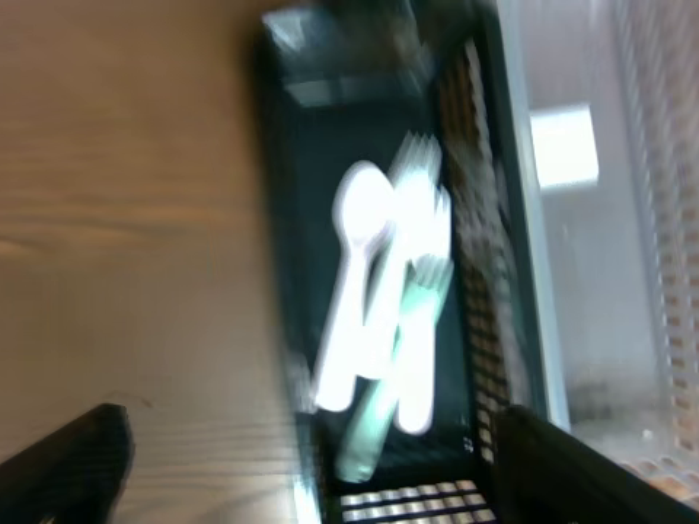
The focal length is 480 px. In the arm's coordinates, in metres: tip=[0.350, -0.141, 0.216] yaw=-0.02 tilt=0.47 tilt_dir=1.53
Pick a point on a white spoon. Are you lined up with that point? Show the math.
White spoon: at (363, 204)
Going straight down, the gripper lands at: (297, 318)
Gap right in the image ≈ 0.043 m
Gap up in the image ≈ 0.075 m
Image right, in the arm's axes = (cos(yaw), sin(yaw)) = (cos(-0.02), sin(-0.02)) = (1.000, -0.020)
Image up, in the arm's axes = (-sin(yaw), cos(yaw)) = (0.020, 1.000)
Move = gap right · image right + gap up · image up = 0.043 · (1.000, -0.020) + 0.075 · (0.020, 1.000) = (0.044, 0.074) m
Target = tip + move = (0.350, -0.141) + (0.044, 0.074) = (0.394, -0.067) m
Distance to move = √(0.044² + 0.074²) = 0.086 m
Lined up (within 0.02 m)? 0.086 ≥ 0.02, so no
